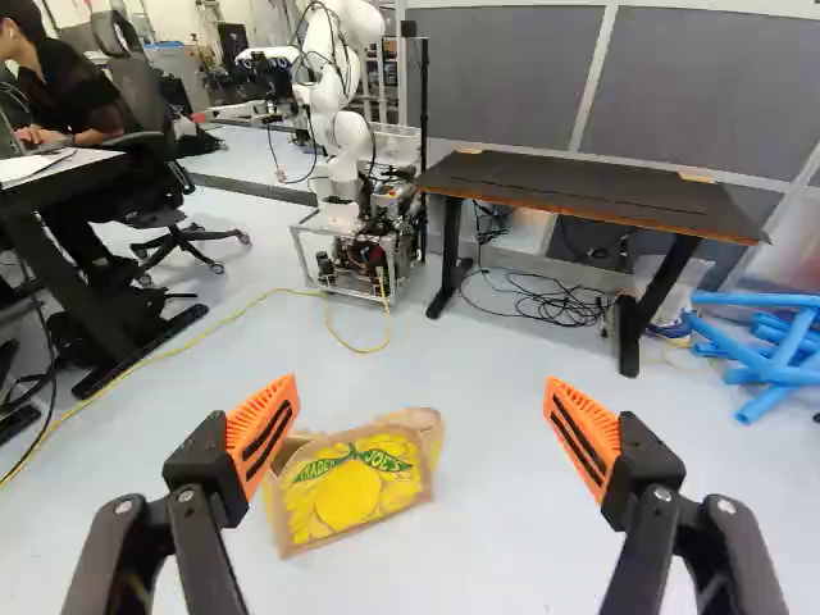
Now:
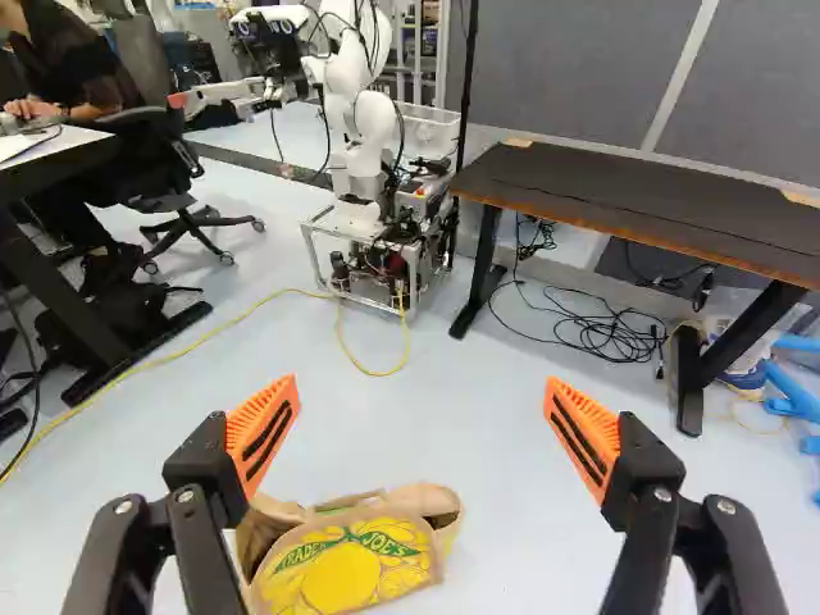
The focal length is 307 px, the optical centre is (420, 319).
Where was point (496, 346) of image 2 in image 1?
[468, 323]
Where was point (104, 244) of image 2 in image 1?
[104, 255]
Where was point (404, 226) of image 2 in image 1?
[380, 225]
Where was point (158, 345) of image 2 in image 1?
[159, 343]
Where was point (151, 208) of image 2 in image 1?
[148, 222]
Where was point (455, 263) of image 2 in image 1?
[427, 259]
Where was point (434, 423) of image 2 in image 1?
[418, 385]
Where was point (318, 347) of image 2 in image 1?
[310, 335]
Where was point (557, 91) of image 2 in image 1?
[499, 108]
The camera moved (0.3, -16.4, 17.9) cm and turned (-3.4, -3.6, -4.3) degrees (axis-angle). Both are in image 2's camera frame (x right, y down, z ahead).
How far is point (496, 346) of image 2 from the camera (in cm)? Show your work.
In image 1: (468, 323)
Lens distortion: small
Without the rotation = (468, 323) rotated by (3.4, 3.6, 4.3) degrees = (488, 309)
Shift in y = 309 - 346 = -37 px
Pixels from centre = 309 - 319 = -10 px
Depth = (focal length * move down - pixels from centre * move ahead) / shift = (307 * (-16.4) - (-10) * 17.9) / (-37) = (-5034.8 - (-179)) / (-37) = -4855.8 / (-37) = 131.2 cm
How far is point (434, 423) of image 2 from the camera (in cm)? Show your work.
In image 1: (418, 385)
Lens distortion: small
Without the rotation = (418, 385) rotated by (3.4, 3.6, 4.3) degrees = (433, 367)
Shift in y = 367 - 423 = -56 px
Pixels from centre = 367 - 319 = 48 px
Depth = (focal length * move down - pixels from centre * move ahead) / shift = (307 * (-16.4) - 48 * 17.9) / (-56) = (-5034.8 - 859.2) / (-56) = -5894 / (-56) = 105.2 cm
